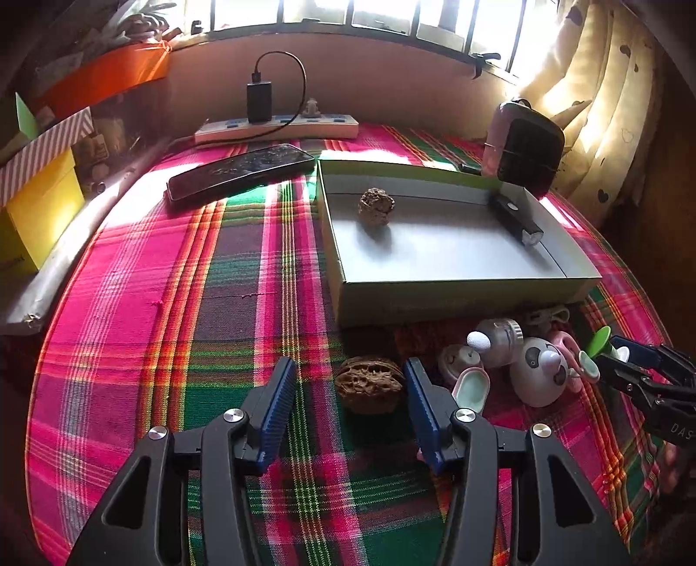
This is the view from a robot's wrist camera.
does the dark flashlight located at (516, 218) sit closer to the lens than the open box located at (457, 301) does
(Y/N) N
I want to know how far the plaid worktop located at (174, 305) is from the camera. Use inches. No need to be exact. 6in
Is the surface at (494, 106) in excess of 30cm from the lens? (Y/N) Y
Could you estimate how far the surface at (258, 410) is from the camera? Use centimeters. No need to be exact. 8cm
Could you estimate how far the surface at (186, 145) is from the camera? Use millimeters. 324mm
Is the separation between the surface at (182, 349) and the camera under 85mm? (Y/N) N
